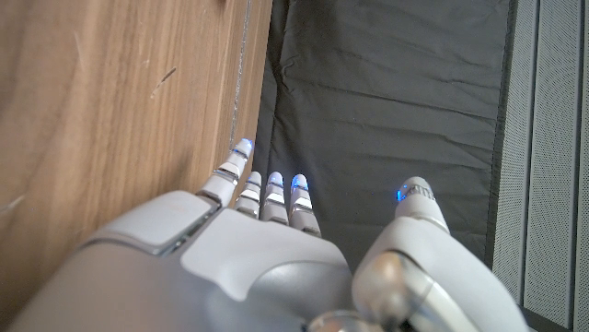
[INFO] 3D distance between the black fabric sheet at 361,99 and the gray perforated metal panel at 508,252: 1300 millimetres.
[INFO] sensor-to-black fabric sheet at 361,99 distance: 640 millimetres.
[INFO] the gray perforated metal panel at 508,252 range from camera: 1170 millimetres.
